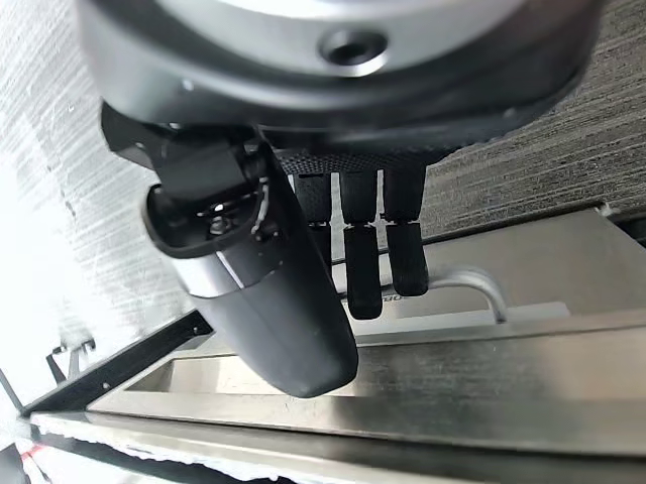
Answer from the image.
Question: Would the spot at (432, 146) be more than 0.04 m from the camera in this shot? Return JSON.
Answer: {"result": true}

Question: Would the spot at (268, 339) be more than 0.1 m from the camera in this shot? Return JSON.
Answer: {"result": false}

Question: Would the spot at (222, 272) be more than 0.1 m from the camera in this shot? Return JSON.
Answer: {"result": false}

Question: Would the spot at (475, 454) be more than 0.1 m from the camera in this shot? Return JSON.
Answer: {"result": false}

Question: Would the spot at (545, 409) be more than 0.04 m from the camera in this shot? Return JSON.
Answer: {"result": true}

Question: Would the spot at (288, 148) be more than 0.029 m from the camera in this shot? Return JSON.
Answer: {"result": true}

